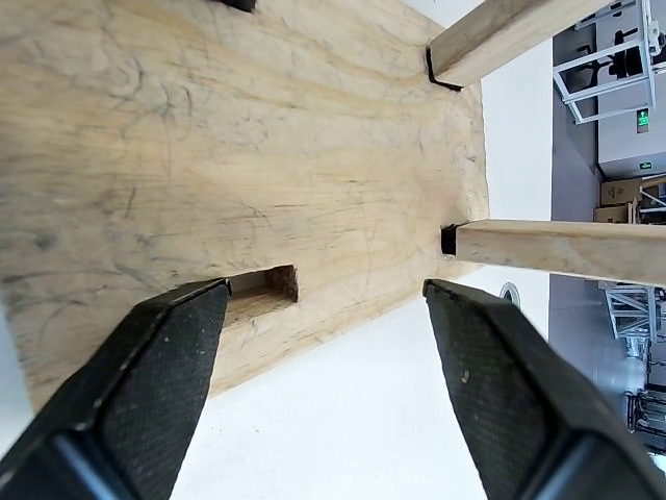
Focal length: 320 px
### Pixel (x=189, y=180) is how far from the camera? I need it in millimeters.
90

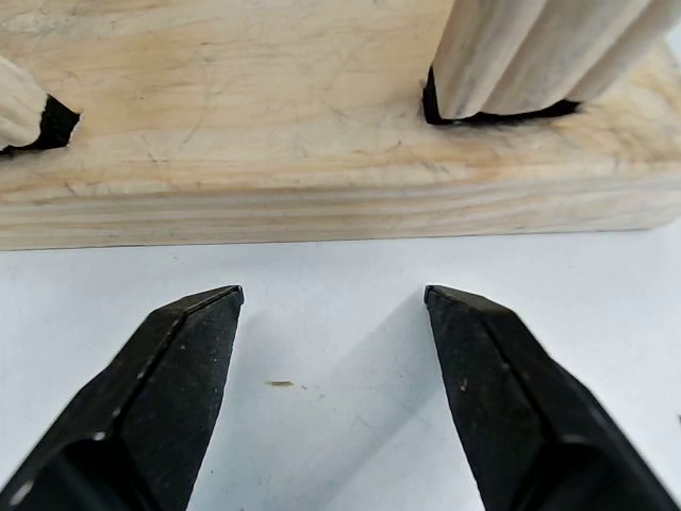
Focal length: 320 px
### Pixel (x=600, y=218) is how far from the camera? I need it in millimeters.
104

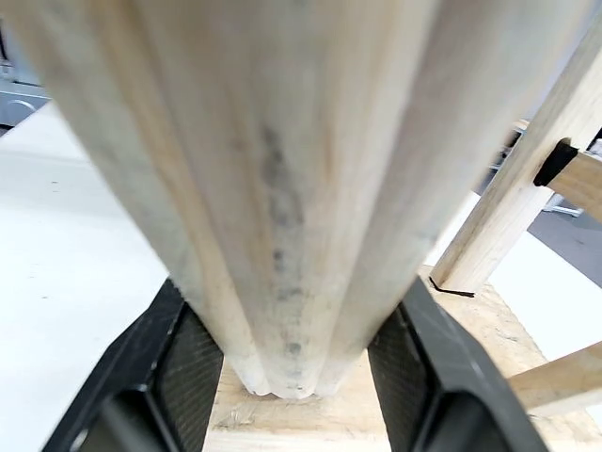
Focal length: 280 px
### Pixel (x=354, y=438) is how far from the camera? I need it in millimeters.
118

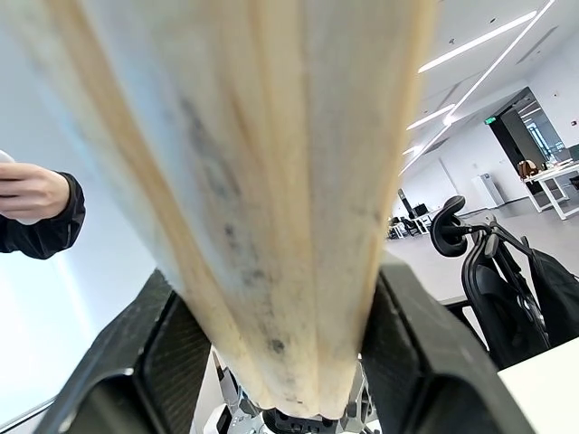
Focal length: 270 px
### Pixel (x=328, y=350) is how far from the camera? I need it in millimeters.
72

